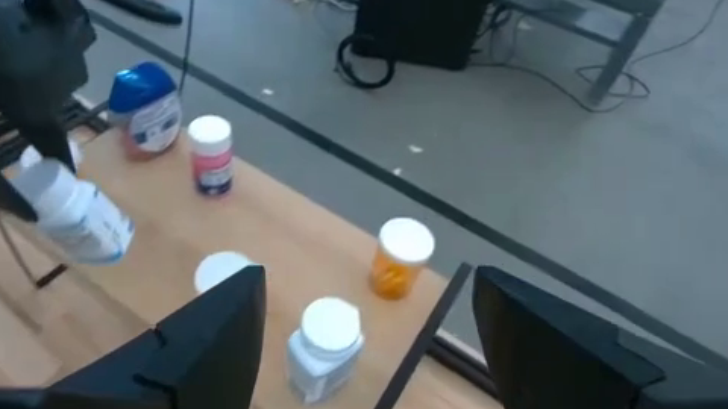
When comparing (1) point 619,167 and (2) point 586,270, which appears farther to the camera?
(1) point 619,167

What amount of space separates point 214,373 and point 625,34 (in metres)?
2.704

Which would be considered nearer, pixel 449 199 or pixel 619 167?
pixel 449 199

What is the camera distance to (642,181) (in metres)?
2.209

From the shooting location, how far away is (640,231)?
6.581ft

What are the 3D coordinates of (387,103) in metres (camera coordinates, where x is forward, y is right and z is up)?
(2.297, 0.104, 0.466)

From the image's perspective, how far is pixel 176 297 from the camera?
0.409 m

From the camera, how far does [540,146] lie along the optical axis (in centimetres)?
226.3

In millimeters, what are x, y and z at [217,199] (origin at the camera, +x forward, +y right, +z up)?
(486, -147, 5)

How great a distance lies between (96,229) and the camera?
1.118ft

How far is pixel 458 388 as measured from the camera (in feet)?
1.822

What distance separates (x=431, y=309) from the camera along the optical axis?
1.460 feet

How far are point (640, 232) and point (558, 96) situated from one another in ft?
2.854

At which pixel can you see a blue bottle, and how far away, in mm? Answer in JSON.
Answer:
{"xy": [146, 106], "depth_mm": 458}

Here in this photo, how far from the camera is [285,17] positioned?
8.847 feet

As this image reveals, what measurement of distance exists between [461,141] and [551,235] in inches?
22.04

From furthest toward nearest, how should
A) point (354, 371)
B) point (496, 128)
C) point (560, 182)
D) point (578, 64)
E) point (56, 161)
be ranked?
point (578, 64) > point (496, 128) > point (560, 182) > point (354, 371) > point (56, 161)

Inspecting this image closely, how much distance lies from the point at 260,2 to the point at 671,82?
2335mm
